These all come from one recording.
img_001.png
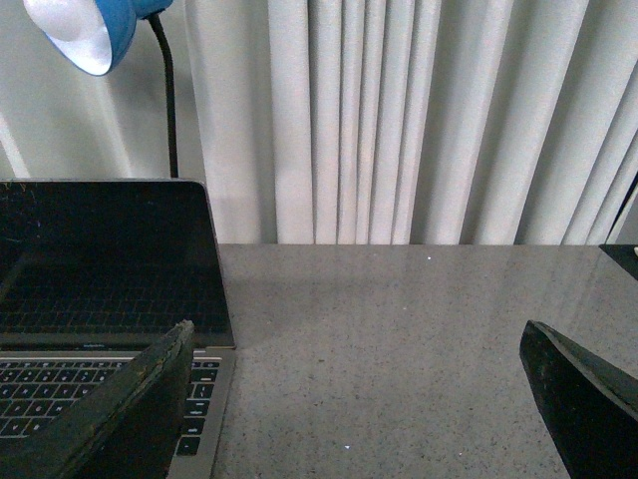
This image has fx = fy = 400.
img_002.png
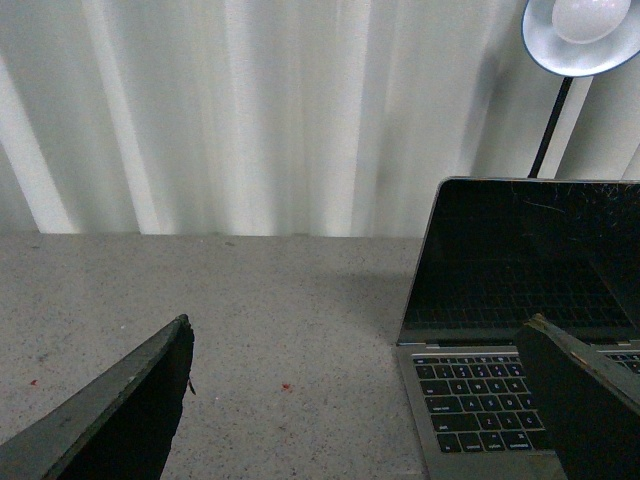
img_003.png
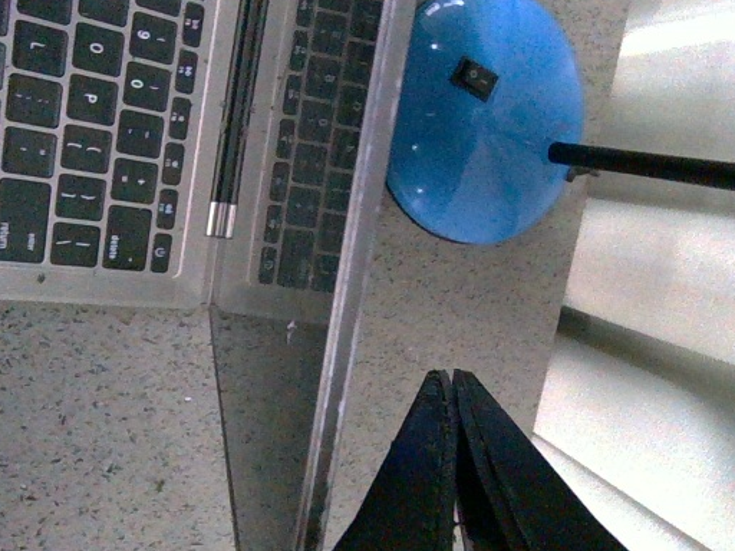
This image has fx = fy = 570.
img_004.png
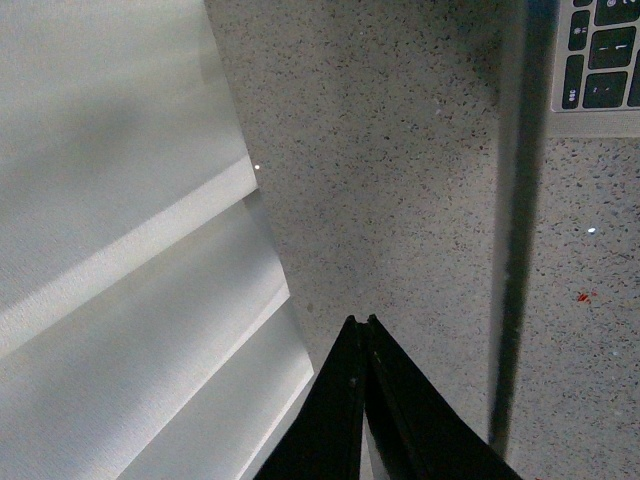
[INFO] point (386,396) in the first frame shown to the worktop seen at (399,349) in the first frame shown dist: 67 millimetres
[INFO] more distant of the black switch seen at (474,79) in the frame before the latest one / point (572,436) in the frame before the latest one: point (572,436) in the frame before the latest one
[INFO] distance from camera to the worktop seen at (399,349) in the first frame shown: 444 millimetres
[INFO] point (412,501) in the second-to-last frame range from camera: 68 millimetres
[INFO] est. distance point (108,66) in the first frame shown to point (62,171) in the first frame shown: 297 millimetres
